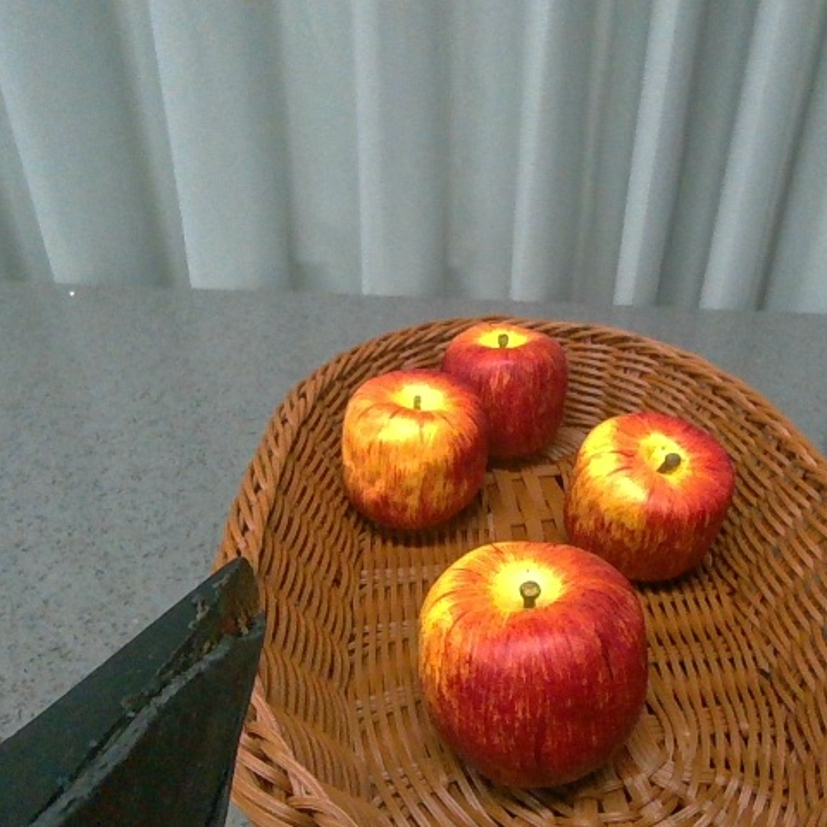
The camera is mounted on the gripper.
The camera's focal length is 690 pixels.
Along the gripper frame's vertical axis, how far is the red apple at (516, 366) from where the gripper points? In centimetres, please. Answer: It's 7.6 centimetres down in the gripper's frame.
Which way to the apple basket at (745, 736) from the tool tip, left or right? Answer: The answer is right.
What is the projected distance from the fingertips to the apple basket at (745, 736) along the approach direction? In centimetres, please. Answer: 7.3 centimetres in the pointing direction.
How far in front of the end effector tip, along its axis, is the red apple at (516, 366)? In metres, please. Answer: 0.232 metres in the pointing direction.
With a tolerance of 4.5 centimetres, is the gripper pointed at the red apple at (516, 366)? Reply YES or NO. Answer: NO.
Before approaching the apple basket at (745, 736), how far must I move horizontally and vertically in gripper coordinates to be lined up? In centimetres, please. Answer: Move 8.6 centimetres right and 14.3 centimetres down.
